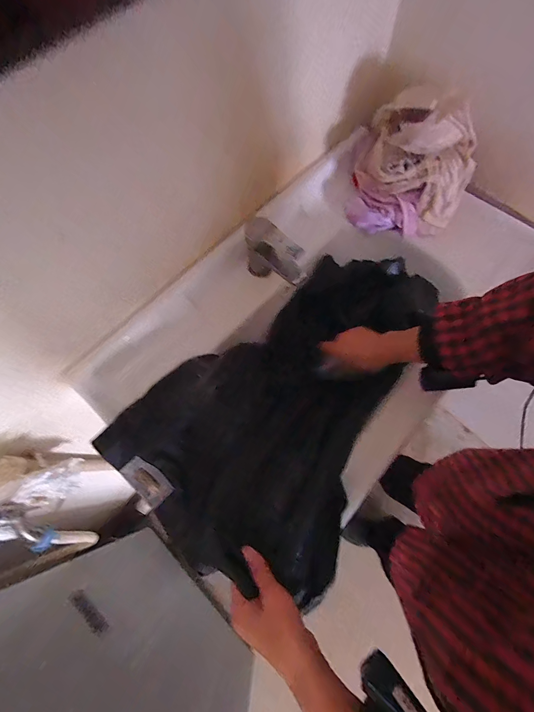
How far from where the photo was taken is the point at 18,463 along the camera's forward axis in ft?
1.512

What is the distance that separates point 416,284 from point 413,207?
151 millimetres

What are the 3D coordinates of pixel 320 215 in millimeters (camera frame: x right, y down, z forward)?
(110, -290, 635)

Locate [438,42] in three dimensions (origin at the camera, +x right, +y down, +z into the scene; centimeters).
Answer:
(30.6, -56.1, 54.9)

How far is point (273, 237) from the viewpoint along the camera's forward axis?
0.490 m

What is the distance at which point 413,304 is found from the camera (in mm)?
577

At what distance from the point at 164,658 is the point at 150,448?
50.8 centimetres

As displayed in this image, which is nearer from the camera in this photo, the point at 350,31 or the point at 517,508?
the point at 517,508

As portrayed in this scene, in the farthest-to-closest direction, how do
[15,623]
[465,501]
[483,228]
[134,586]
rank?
[134,586]
[483,228]
[15,623]
[465,501]

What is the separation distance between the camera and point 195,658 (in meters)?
0.663

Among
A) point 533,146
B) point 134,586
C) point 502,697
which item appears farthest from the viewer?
point 134,586

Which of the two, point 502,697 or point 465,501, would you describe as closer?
point 502,697

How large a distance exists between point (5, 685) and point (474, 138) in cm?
104.7

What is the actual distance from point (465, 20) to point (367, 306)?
47.0 cm

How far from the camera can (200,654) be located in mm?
676

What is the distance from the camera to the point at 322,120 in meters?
0.591

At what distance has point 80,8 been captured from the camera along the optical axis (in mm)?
373

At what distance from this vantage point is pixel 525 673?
0.199 metres

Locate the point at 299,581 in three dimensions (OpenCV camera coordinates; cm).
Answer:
(3.7, 25.7, 35.1)

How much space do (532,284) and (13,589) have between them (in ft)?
2.677

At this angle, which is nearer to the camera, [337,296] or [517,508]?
[517,508]

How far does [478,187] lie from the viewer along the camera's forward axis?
607mm

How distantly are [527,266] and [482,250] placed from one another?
3.29 inches
